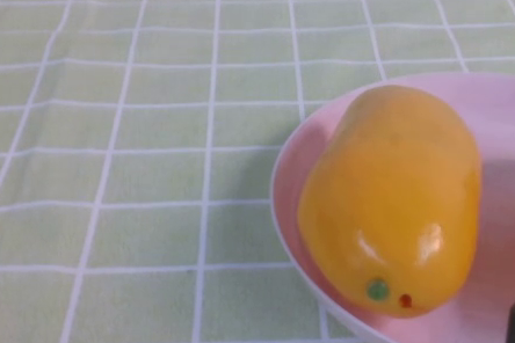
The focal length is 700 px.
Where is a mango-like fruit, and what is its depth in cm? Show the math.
Pixel: (390, 199)
Opposite edges: (304, 183), (478, 217)
Size in pixels = √((478 − 304)² + (217 − 183)²) = 177 px
Real size ≈ 6.4 cm
Distance = focal length × real size ÷ size in pixels = 700 × 6.4 ÷ 177 = 25.3 cm
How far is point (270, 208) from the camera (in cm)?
31.2
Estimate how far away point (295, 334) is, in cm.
26.2
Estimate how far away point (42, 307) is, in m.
0.271
